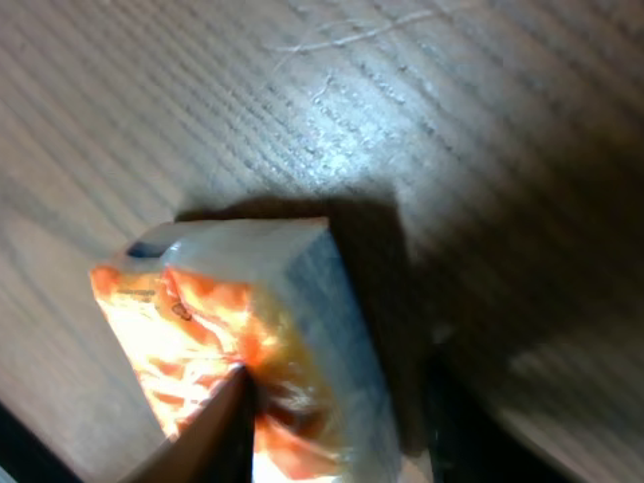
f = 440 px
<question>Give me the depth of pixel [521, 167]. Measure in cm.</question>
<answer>6.8 centimeters.</answer>
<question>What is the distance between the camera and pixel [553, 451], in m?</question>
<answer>0.090 meters.</answer>
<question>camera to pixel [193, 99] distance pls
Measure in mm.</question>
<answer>91 millimeters.</answer>
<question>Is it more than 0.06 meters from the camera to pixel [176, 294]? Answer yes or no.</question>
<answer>Yes.</answer>
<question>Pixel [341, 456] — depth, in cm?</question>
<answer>8.5 centimeters.</answer>
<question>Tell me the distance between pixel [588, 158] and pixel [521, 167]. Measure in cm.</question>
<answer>0.9 centimeters.</answer>
